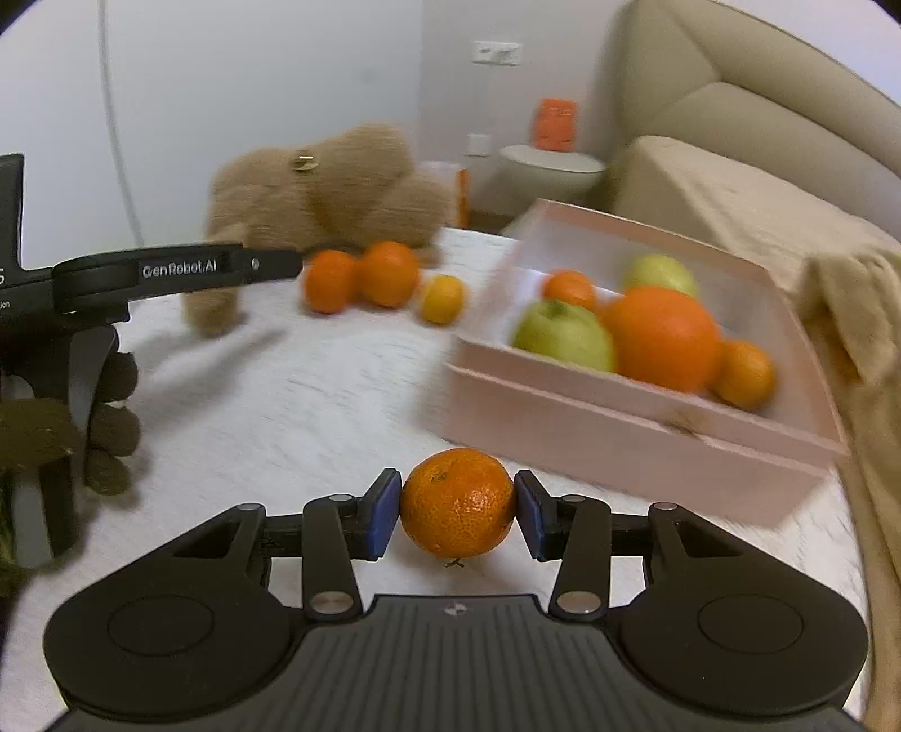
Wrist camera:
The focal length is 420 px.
Question: Is it correct to say that the small yellow-orange fruit at pixel column 444, row 299 sits nearer to the camera than the mandarin at pixel column 456, row 504?
Answer: No

Question: If I drag the teddy bear straight toward the mandarin at pixel column 456, row 504, which way does it move in the image, right or left?
Answer: Right

Question: Should a planner that only sees the left half of the picture be able to grasp the pink box at pixel column 620, row 445?
Answer: No

Question: Of the mandarin at pixel column 456, row 504 and the teddy bear, how many sit further right in the photo than the teddy bear: one or none?
Answer: One

Question: In the OpenGL convention, where the camera looks down the negative z axis, which object has a z value nearer to zero, the teddy bear or the mandarin at pixel column 456, row 504?
Answer: The mandarin

